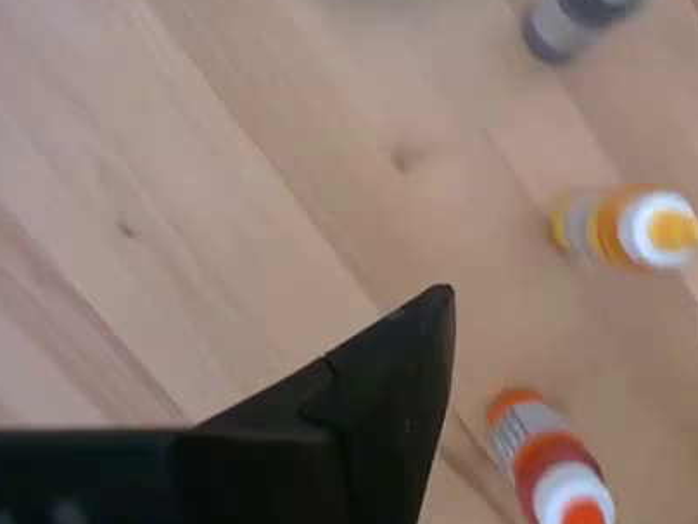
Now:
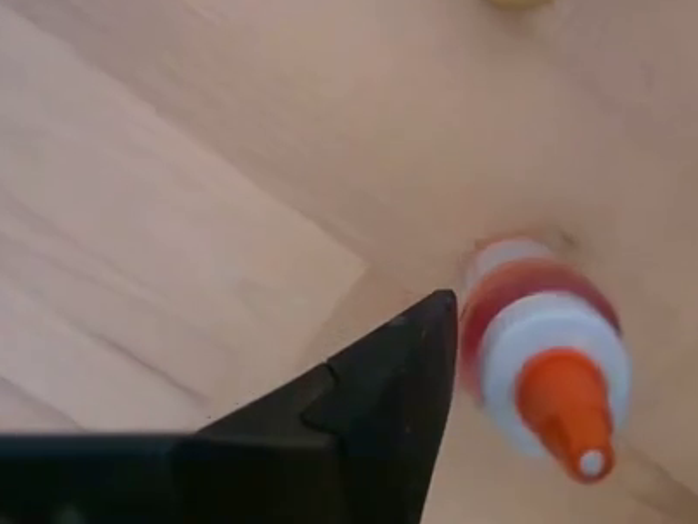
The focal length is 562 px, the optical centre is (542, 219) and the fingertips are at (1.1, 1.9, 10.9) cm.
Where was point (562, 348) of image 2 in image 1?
[579, 497]
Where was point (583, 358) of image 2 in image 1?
[591, 505]
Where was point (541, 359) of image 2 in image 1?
[570, 508]
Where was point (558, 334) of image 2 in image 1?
[574, 483]
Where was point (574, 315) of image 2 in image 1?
[578, 469]
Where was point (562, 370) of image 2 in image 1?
[582, 516]
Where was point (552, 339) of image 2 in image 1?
[571, 488]
